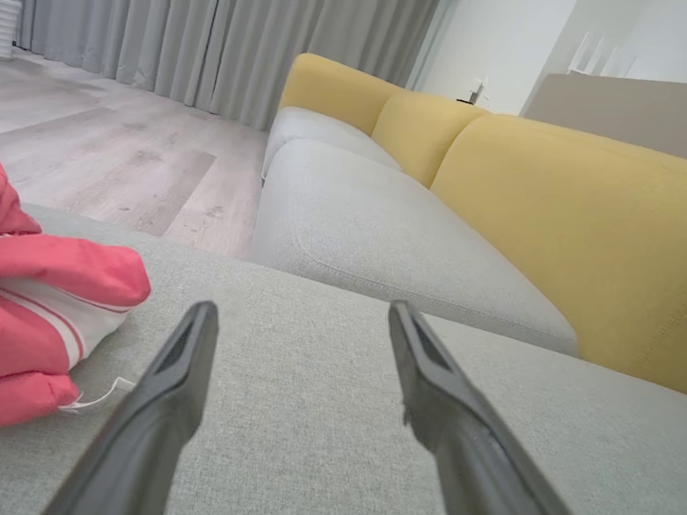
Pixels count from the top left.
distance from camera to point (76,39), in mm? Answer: approximately 3175 mm
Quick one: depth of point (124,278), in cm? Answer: approximately 23.3 cm
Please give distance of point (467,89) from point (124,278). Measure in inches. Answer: approximately 101.9 in
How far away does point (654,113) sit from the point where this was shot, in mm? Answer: approximately 1268 mm
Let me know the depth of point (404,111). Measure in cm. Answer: approximately 236.5 cm
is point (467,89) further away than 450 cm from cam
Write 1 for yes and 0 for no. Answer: 0
